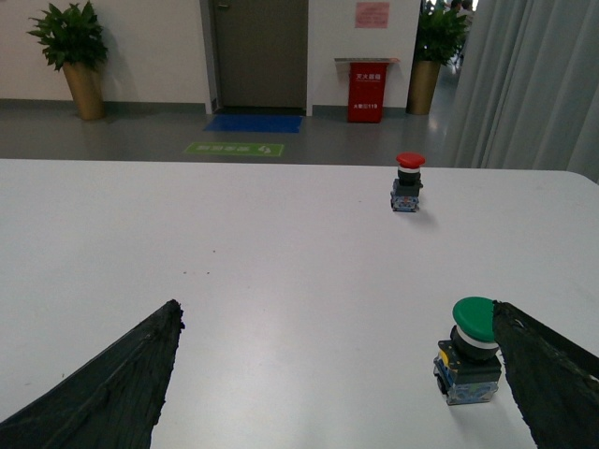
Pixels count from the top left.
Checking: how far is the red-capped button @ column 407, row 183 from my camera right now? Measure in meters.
0.496 meters
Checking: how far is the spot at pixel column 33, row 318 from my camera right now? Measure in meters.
0.337 meters
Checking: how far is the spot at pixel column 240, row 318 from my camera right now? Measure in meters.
0.340 meters
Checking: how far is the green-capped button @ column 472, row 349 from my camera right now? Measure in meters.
0.237 meters
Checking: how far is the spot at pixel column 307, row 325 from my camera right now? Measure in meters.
0.334 meters
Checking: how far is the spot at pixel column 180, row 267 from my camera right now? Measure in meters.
0.404 meters
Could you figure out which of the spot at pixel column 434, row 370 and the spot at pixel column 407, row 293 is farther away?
the spot at pixel column 407, row 293
